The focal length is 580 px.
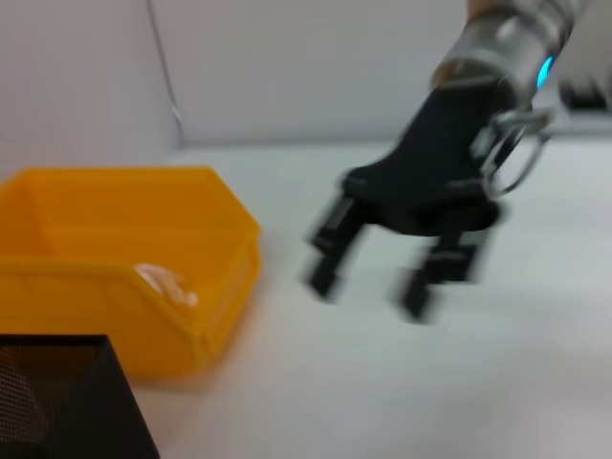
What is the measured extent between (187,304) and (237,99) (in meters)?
0.376

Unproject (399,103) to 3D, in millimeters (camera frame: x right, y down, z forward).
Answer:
(126, -162, 738)

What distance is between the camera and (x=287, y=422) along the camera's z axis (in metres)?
0.382

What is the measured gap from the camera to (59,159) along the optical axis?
1.957 feet

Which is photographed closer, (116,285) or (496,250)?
(116,285)

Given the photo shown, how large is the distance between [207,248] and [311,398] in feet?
0.528

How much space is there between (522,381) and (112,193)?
13.63 inches

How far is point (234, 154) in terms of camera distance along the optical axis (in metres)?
0.772

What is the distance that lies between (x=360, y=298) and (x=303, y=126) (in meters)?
0.361

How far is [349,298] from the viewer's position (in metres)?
0.480

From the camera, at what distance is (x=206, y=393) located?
41.3 cm

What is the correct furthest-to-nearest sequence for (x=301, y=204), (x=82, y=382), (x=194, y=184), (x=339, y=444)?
1. (x=301, y=204)
2. (x=194, y=184)
3. (x=339, y=444)
4. (x=82, y=382)

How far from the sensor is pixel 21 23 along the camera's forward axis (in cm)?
54.6

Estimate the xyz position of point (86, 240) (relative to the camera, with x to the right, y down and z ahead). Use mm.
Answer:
(-189, 7, 521)

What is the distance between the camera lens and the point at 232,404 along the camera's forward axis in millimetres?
401

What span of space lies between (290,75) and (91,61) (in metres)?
0.240

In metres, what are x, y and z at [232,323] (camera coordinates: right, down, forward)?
(-0.054, 0.075, 0.474)

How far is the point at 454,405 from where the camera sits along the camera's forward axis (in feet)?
1.230

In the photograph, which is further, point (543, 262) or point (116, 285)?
point (543, 262)

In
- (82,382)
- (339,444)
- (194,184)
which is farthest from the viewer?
(194,184)

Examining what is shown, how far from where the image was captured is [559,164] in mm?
620

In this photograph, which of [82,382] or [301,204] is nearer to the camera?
[82,382]

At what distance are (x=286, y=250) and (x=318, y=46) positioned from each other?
0.300 meters
